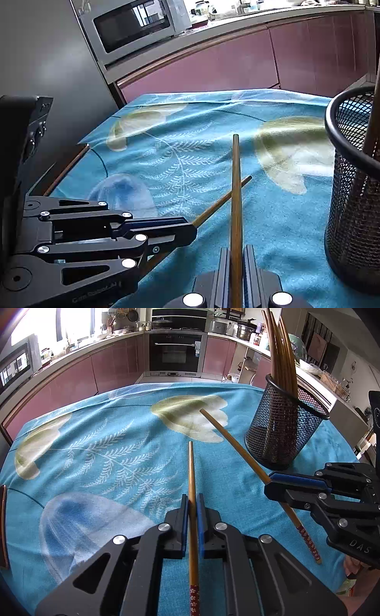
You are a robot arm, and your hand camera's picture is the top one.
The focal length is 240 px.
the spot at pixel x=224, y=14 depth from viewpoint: 137 cm
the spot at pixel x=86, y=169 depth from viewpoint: 37 cm
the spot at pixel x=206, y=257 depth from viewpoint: 16 cm
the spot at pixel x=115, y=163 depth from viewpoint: 34 cm
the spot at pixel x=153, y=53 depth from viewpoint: 75 cm
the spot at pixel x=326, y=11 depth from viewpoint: 113 cm
